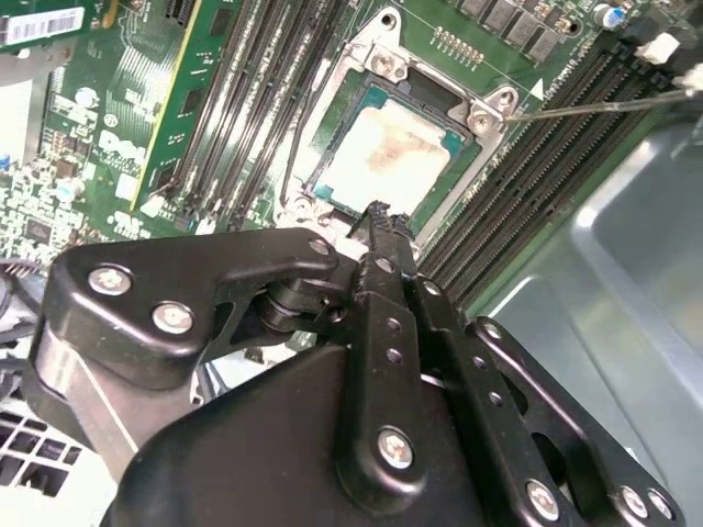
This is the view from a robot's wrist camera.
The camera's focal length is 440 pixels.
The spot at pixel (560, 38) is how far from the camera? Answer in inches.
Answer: Approximately 6.4 in.
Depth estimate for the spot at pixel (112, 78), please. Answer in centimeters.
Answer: The depth is 17.1 cm.
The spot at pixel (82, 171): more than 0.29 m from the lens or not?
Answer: No.
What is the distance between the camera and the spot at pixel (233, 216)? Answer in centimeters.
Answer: Looks like 20.0 cm.
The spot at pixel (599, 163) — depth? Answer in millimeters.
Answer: Maybe 189 mm.
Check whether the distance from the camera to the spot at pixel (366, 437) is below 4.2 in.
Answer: Yes.
